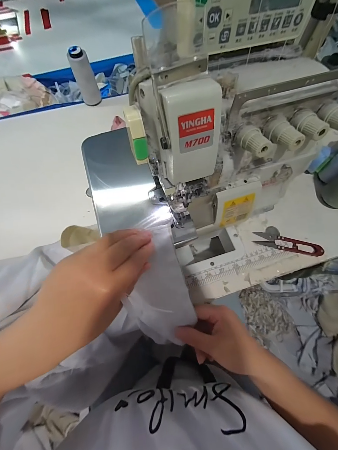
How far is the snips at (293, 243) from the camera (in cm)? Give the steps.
Endpoints: (253, 233), (324, 250)
Physical span ≈ 13.1 cm
Span in the image = √((324 − 253)² + (250 − 233)²) = 73 px
Focal length ≈ 200 px
Depth = focal length × physical span ÷ span in the image = 200 × 13.1 ÷ 73 = 35.9 cm
